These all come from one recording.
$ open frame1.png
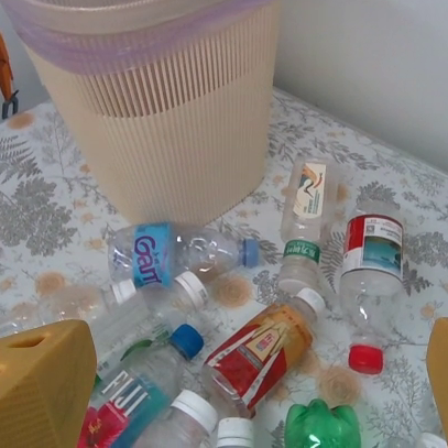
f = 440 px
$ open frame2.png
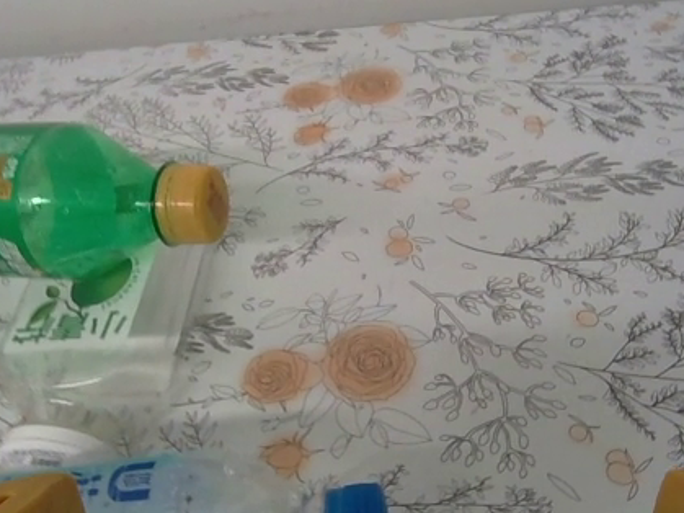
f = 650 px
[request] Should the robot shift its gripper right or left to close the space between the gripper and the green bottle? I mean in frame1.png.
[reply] right
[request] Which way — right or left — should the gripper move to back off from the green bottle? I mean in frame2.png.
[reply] right
